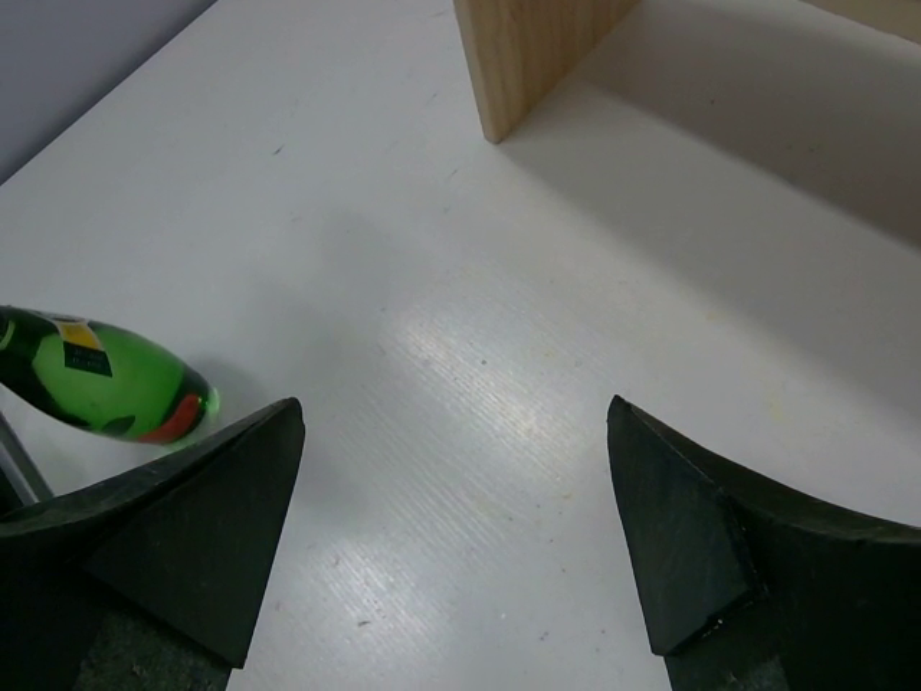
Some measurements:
- distance camera to the green bottle at (94, 375): 32.0 cm.
- the green bottle at (94, 375) lateral position vs fingertips: Left 21.1 cm.
